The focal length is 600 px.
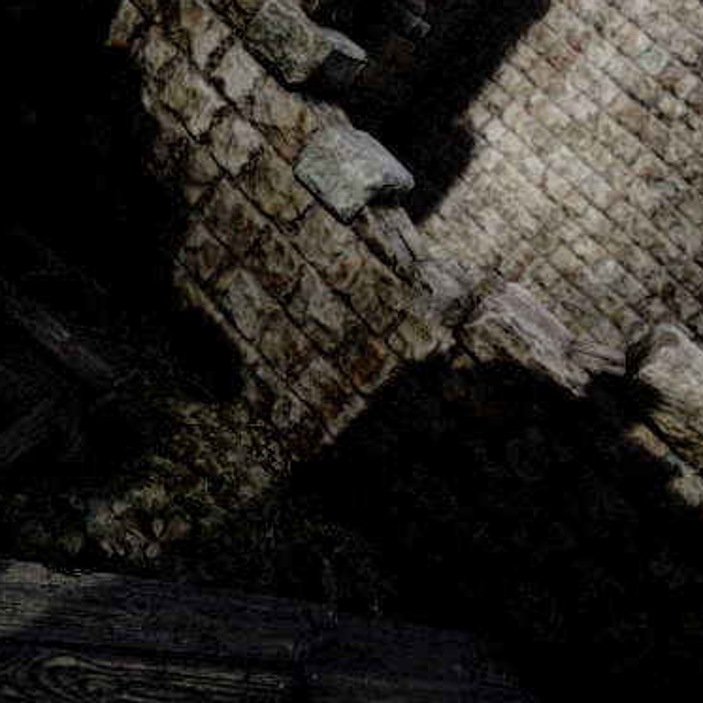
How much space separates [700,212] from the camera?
11693 millimetres

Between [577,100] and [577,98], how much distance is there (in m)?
0.04

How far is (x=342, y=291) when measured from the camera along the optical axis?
191 inches

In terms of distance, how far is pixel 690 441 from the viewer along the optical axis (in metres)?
4.10

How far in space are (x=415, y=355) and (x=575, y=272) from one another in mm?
9265

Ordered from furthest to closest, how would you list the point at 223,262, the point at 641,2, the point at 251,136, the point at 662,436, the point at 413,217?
the point at 413,217 > the point at 641,2 > the point at 223,262 > the point at 251,136 > the point at 662,436

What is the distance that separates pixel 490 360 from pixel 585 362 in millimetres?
635

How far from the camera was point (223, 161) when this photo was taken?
501cm

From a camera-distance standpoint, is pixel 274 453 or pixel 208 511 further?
pixel 274 453

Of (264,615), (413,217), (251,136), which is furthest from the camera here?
(413,217)

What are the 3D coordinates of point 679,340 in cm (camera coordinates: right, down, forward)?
(230, -10, 438)

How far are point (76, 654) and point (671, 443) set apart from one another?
147 inches

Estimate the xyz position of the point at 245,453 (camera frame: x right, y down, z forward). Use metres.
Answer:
(-0.89, 0.83, 5.10)

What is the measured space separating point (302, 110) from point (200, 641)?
12.2 feet

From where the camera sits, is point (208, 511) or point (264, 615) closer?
point (264, 615)

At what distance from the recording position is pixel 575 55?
38.7 feet

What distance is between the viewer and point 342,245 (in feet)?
15.6

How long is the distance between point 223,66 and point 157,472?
3.29 m

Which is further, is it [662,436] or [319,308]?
[319,308]

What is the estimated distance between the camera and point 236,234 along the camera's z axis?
5131mm

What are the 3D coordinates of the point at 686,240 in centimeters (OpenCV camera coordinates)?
(649, -221, 1191)

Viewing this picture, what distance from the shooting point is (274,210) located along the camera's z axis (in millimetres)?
4925

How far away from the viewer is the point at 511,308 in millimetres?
4455
